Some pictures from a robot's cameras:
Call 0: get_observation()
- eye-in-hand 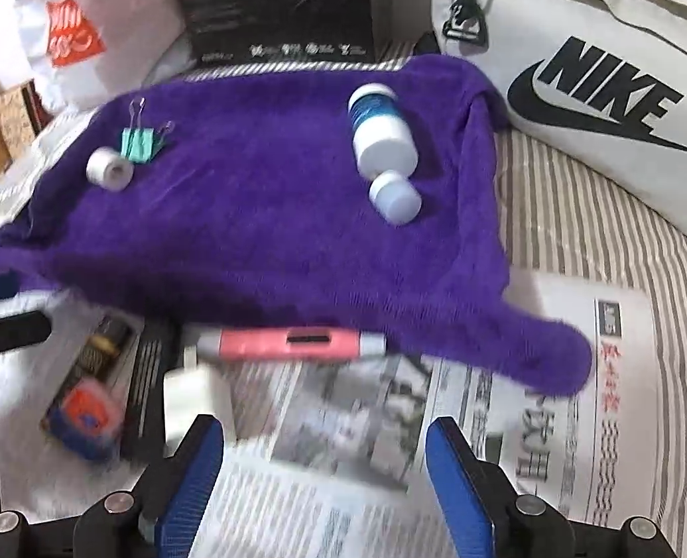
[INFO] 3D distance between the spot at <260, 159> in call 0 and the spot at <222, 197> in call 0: 4cm.
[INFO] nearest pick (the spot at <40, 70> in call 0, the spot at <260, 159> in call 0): The spot at <260, 159> in call 0.
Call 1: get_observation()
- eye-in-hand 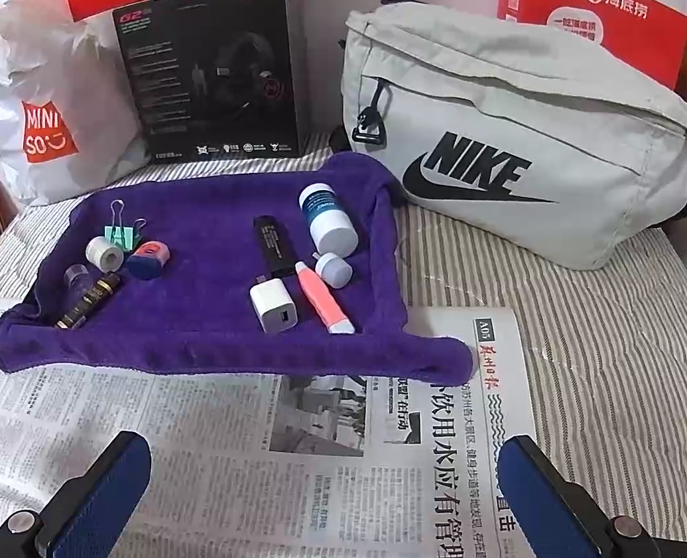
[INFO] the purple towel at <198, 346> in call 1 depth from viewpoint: 26cm.
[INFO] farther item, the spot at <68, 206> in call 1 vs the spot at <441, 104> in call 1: The spot at <68, 206> in call 1.
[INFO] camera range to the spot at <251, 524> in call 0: 14cm.
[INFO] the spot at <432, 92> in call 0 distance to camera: 28cm.
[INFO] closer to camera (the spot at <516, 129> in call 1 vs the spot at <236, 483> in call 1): The spot at <236, 483> in call 1.
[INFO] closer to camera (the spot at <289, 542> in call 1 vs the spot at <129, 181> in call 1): The spot at <289, 542> in call 1.
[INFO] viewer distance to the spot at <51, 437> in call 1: 24cm.
